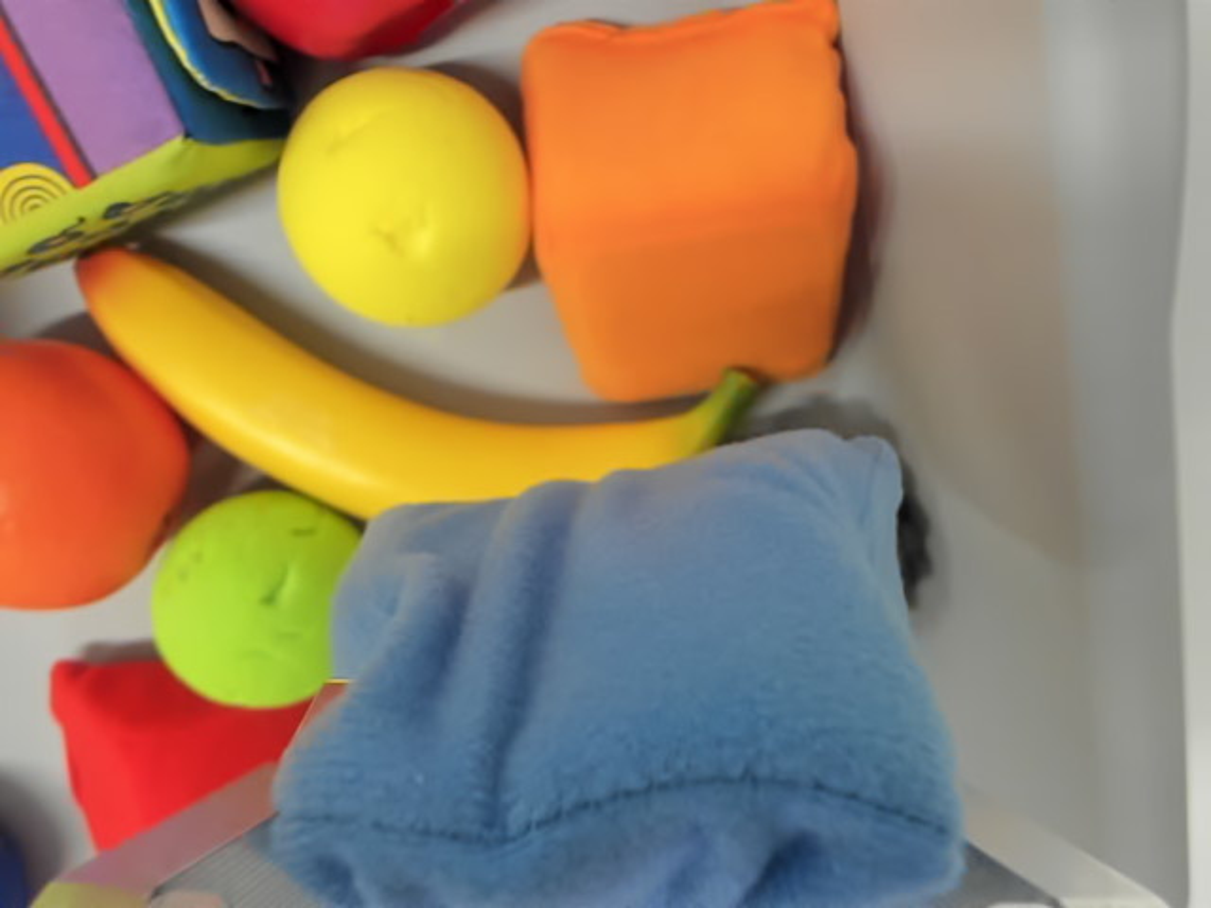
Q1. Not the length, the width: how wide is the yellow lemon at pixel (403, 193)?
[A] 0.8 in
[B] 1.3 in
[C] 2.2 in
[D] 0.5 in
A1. [C] 2.2 in

